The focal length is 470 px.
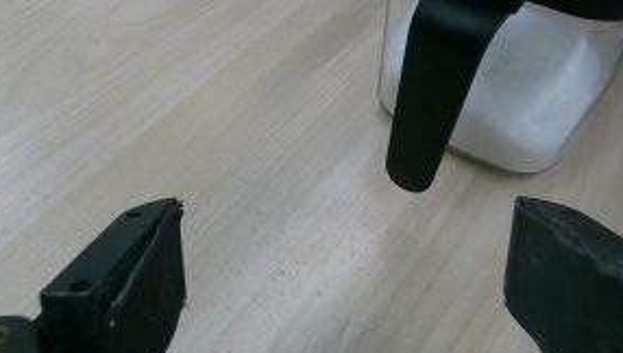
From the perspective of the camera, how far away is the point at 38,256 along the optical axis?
161mm

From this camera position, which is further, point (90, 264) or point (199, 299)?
point (199, 299)

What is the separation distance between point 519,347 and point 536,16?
0.303ft

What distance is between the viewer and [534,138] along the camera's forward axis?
15.4 centimetres

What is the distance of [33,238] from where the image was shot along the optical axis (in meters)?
0.165

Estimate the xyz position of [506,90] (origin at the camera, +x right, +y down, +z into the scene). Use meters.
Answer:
(0.059, -0.026, 0.143)

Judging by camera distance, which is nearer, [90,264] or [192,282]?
[90,264]

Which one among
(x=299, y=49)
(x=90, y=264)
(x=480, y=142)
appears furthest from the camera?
(x=299, y=49)

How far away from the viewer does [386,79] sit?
17.9cm

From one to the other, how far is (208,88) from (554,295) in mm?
163

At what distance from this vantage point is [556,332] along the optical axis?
0.268 ft

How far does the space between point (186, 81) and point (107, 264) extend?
0.149m

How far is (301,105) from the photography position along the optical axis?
0.650ft

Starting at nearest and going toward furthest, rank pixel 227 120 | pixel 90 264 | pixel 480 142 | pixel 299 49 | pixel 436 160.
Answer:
pixel 90 264 → pixel 436 160 → pixel 480 142 → pixel 227 120 → pixel 299 49

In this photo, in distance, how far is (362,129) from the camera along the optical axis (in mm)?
189

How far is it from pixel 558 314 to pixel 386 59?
0.375ft

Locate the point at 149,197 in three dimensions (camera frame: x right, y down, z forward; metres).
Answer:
(-0.060, 0.008, 0.174)

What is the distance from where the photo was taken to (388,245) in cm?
15.9

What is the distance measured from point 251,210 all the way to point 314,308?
43 mm

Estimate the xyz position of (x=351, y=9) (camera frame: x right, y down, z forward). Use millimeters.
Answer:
(20, -82, 236)

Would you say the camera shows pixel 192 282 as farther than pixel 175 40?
No

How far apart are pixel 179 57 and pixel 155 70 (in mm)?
13

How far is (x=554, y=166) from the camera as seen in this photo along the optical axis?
0.174m
